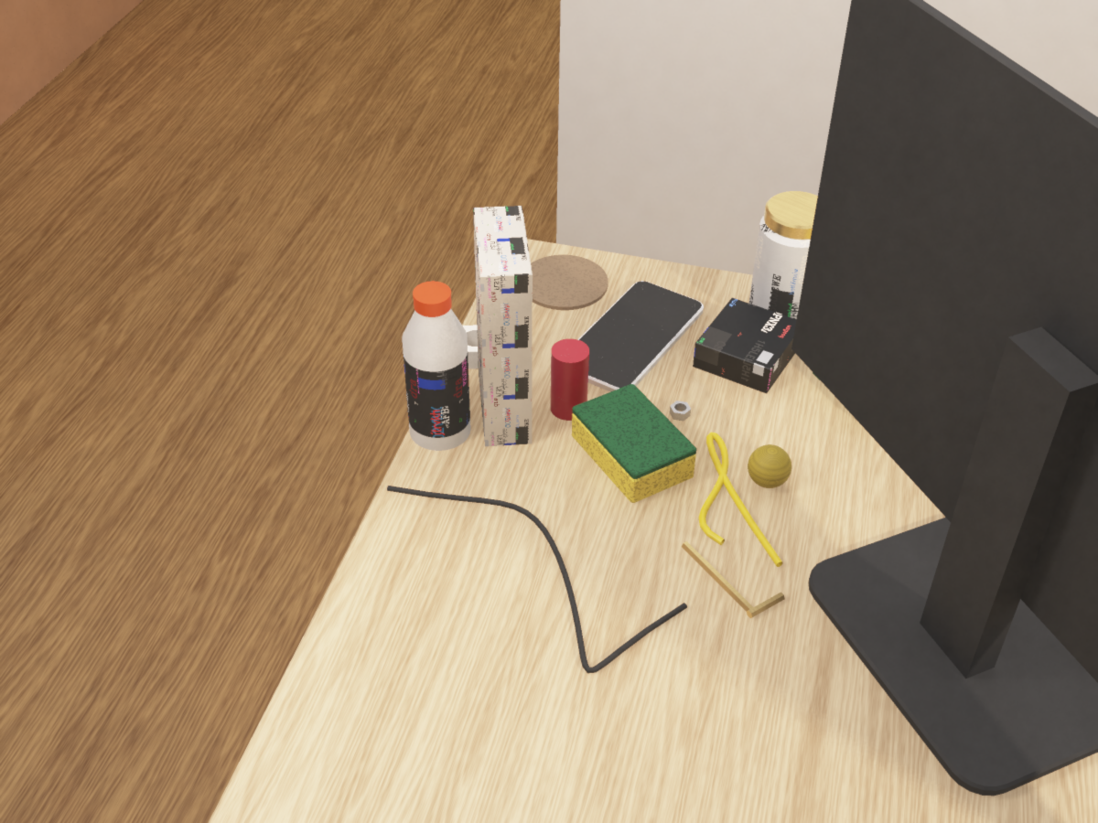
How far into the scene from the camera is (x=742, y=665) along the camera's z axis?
959mm

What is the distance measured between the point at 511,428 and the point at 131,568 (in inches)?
52.09

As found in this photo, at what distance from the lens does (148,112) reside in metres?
3.368

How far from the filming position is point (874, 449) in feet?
3.710

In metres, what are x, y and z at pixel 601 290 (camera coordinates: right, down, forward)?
(0.051, -0.118, 1.289)

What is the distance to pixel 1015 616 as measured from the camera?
0.983 metres

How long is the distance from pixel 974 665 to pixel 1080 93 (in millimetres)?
719

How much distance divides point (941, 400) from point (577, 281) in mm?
465

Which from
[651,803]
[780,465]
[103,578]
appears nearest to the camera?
[651,803]

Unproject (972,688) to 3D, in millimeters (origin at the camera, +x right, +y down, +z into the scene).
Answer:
(299, 195, 934)

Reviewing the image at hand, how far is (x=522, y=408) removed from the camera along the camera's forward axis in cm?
110.2

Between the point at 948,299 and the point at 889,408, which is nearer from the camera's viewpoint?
the point at 948,299

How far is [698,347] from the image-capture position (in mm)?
1192

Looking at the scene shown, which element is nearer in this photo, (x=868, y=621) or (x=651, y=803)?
(x=651, y=803)

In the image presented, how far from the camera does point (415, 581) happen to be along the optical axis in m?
1.015

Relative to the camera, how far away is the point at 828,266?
39.82 inches

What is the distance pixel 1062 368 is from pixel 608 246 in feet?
3.030
